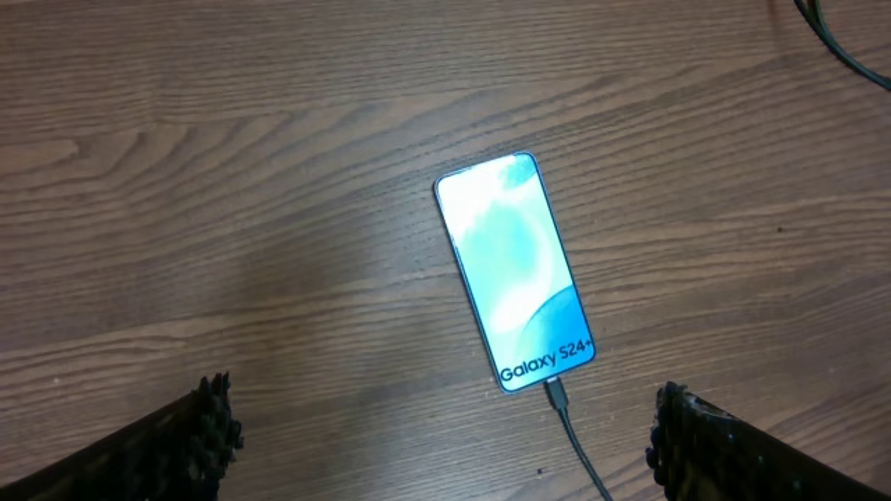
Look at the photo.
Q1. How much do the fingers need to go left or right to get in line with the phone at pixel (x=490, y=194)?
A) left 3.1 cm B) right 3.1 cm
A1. B

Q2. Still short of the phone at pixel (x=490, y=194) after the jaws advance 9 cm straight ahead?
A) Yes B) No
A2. A

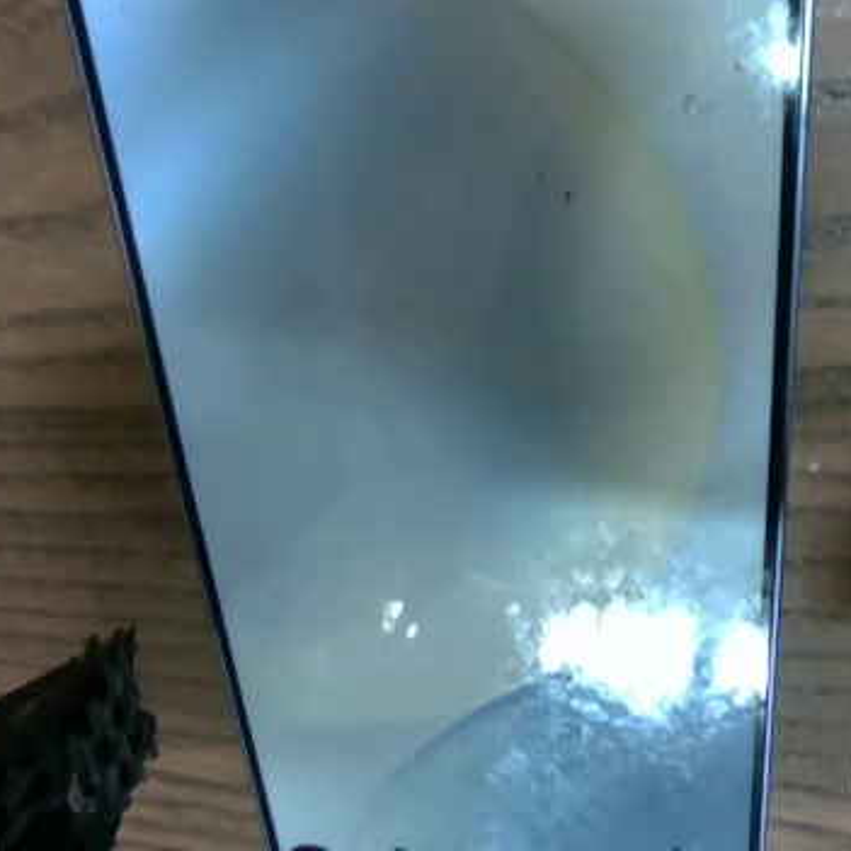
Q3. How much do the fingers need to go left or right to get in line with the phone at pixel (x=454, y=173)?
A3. Left 0.5 cm

